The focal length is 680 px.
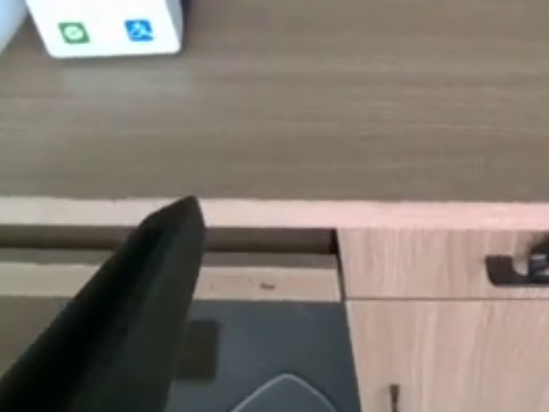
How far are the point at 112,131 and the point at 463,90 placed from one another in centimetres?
24.5

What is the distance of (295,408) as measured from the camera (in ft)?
3.599

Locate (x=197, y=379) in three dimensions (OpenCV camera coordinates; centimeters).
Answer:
(-12.2, 29.1, 115.4)

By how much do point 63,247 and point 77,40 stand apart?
0.516ft

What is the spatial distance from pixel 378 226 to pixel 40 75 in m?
0.274

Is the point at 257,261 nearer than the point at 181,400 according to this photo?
Yes

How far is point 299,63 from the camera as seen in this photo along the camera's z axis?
1.687 feet

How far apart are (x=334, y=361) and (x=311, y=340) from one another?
0.056 metres

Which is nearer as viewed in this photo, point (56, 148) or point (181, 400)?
point (56, 148)

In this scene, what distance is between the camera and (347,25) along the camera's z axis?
1.750 ft

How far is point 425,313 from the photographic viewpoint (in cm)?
55.4

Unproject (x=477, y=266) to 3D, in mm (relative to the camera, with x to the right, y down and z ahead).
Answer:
(151, 44, 485)

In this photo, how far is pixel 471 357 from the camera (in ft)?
2.018

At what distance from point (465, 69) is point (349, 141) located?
4.39 inches

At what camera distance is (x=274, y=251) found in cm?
52.4

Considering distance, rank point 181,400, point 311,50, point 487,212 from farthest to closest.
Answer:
point 181,400 → point 311,50 → point 487,212

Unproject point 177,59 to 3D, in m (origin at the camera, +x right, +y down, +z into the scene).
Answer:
(-0.068, -0.108, 0.531)

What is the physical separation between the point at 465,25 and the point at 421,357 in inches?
12.01

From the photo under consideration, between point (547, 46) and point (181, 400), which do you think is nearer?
point (547, 46)

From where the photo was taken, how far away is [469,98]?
0.472 meters

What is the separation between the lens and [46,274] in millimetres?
568

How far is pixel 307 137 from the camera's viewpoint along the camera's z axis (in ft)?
1.530

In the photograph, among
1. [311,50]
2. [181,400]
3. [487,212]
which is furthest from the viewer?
[181,400]
